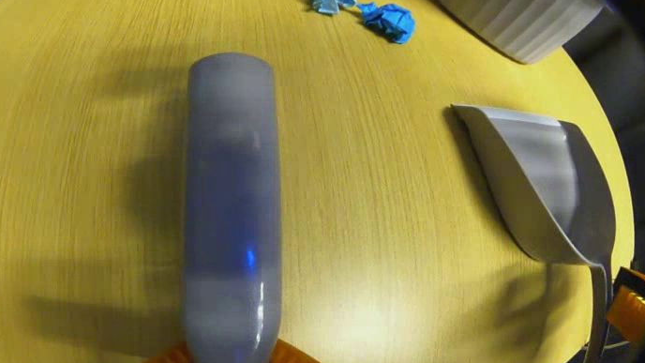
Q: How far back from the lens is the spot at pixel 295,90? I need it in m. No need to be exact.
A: 0.19 meters
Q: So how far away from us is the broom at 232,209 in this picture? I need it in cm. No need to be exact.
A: 10 centimeters
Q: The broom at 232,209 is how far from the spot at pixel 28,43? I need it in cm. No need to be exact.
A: 28 centimeters
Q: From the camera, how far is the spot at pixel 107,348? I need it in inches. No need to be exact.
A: 4 inches
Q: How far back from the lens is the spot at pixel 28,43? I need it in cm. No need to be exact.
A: 15 centimeters
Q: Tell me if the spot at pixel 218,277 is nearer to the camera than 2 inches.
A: No
